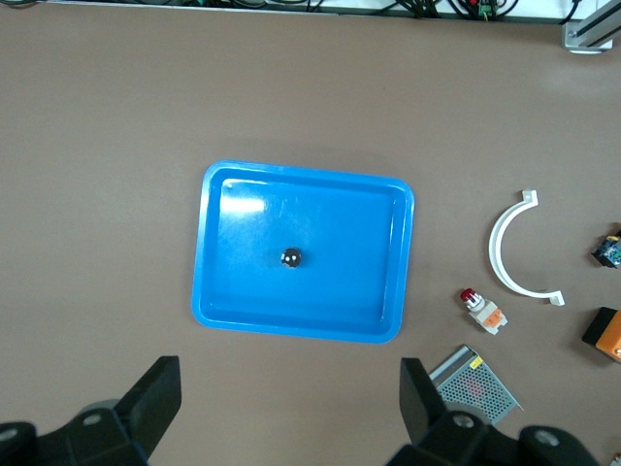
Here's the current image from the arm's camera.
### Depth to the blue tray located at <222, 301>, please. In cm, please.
61.9cm.

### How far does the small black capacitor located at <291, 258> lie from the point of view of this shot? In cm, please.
56.9cm.

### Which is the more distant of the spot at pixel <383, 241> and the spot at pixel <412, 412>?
The spot at pixel <383, 241>.

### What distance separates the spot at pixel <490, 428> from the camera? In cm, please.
10.7cm.

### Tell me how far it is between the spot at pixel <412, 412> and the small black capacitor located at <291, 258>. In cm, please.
44.5cm.

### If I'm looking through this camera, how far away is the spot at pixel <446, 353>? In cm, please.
63.6cm.

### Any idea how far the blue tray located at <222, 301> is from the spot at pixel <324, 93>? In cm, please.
38.0cm.

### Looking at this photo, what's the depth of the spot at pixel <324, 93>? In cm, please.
61.7cm.

